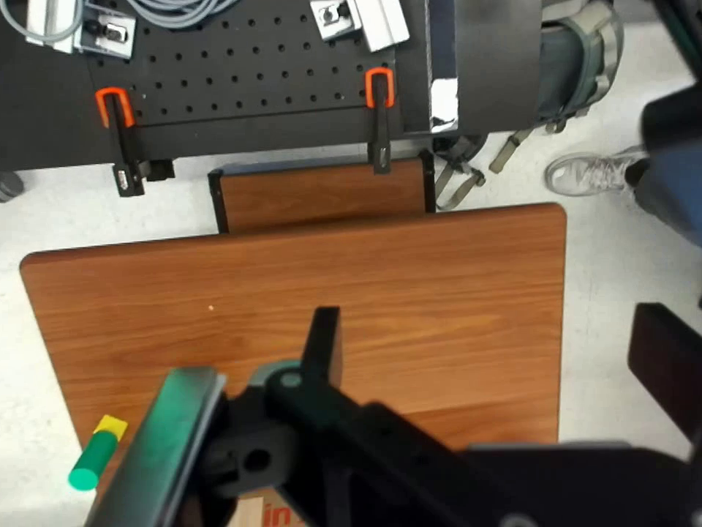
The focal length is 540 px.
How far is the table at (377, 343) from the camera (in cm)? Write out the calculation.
Real span ≈ 58.3 cm
Edge pixels: (56, 375), (561, 325)
Span in the image = sqrt((561 - 56)^2 + (375 - 325)^2) = 507 px
Depth = focal length * real span / span in the image = 540 * 58.3 / 507 = 62.1 cm
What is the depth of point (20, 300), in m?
1.312
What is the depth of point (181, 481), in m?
0.084
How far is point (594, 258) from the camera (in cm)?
145.5
